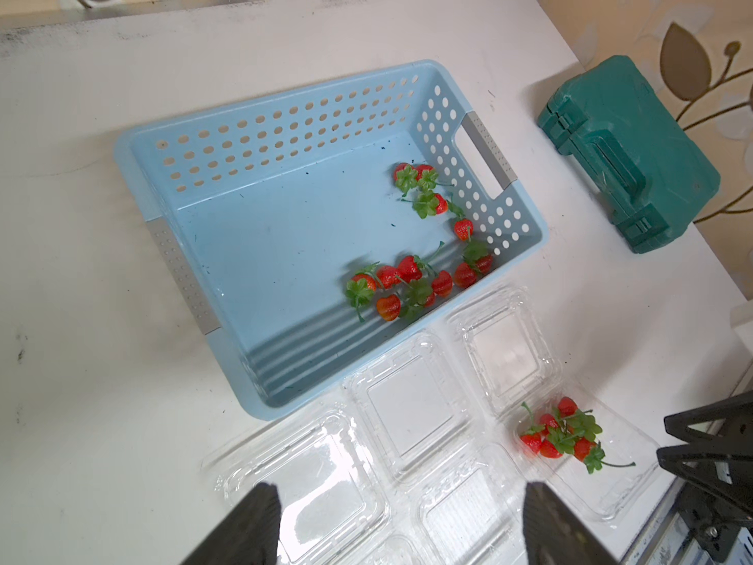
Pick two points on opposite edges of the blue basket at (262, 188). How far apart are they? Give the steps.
True span ≈ 29.1 cm
Edges: (180, 287), (482, 125)
Span in pixels = sqrt((482 - 180)^2 + (287 - 125)^2) = 343 px
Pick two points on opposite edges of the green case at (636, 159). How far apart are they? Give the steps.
True span ≈ 23.5 cm
Edges: (575, 77), (686, 227)
Span in pixels = sqrt((686 - 575)^2 + (227 - 77)^2) = 187 px
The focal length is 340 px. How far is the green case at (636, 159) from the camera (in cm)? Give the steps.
Distance = focal length * true span / span in pixels = 340 * 23.5 / 187 = 42.7 cm
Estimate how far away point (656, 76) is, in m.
0.556
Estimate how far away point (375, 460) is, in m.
0.298
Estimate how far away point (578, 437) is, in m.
0.335
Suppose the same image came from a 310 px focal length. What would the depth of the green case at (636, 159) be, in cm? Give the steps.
Distance = focal length * true span / span in pixels = 310 * 23.5 / 187 = 39.0 cm
